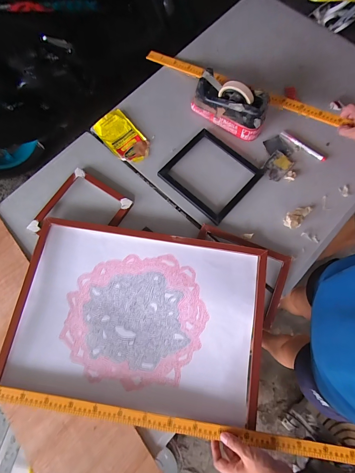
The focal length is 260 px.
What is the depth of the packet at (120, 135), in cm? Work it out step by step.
Edge pixels: (102, 117), (142, 160)
Actual span ≈ 16.5 cm
Apparent span = √((142 - 102)² + (160 - 117)²) = 59 px
Depth = focal length · actual span / apparent span = 260 · 16.5 / 59 = 72.7 cm
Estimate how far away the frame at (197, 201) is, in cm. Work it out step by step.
Edge pixels: (181, 149), (241, 200)
Actual span ≈ 21.0 cm
Apparent span = √((241 - 181)² + (200 - 149)²) = 79 px
Depth = focal length · actual span / apparent span = 260 · 21.0 / 79 = 69.1 cm
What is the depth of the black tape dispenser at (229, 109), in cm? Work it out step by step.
Edge pixels: (195, 89), (264, 121)
Actual span ≈ 20.2 cm
Apparent span = √((264 - 195)² + (121 - 89)²) = 76 px
Depth = focal length · actual span / apparent span = 260 · 20.2 / 76 = 69.1 cm
